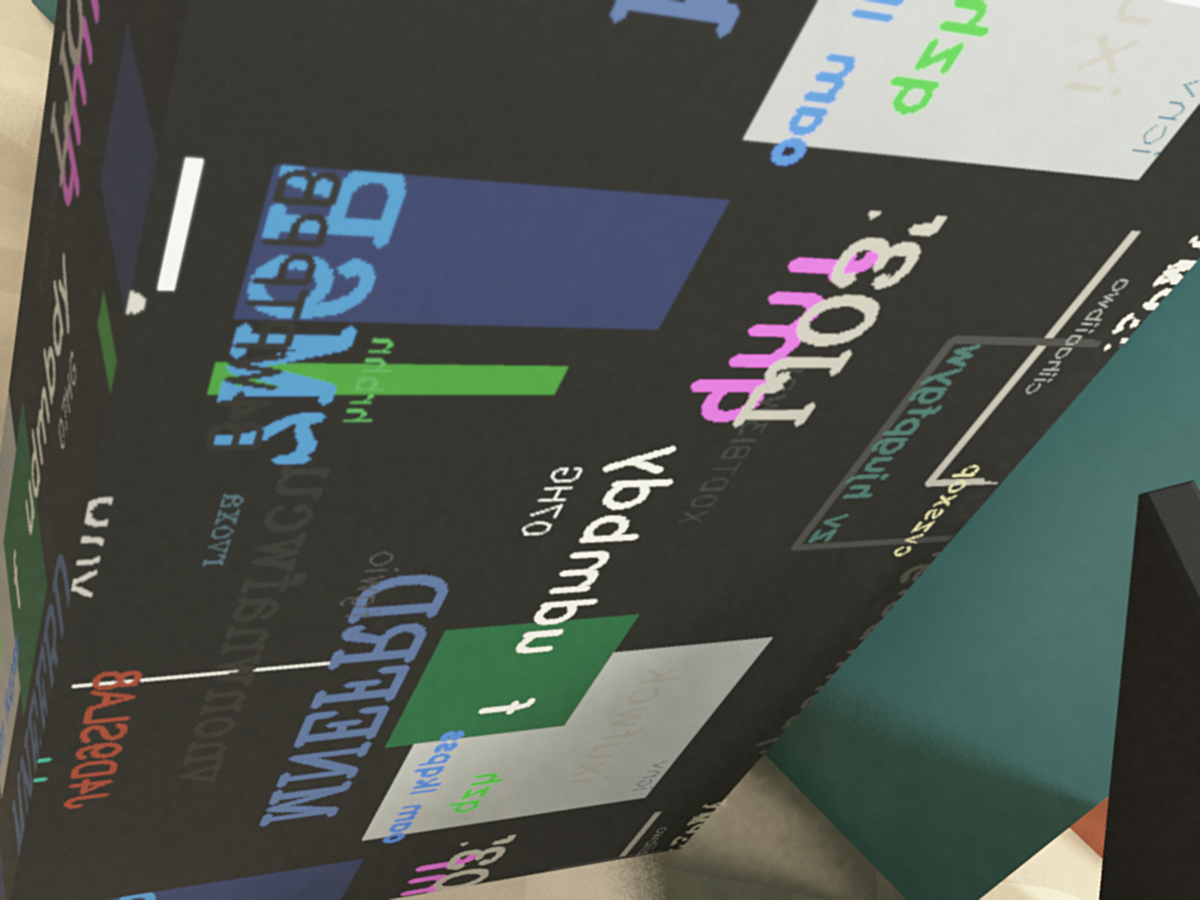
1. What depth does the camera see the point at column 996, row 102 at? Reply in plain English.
Judging by eye, the point at column 996, row 102 is 17.1 centimetres from the camera.
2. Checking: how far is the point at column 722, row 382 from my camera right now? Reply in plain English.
From the lens, the point at column 722, row 382 is about 19.8 centimetres away.
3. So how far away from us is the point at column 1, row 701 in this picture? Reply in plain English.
The depth at the point at column 1, row 701 is 25.7 centimetres.
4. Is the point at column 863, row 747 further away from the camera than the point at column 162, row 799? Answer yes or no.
yes
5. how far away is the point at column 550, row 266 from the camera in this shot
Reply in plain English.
In camera coordinates, the point at column 550, row 266 has a depth of 16.9 centimetres.
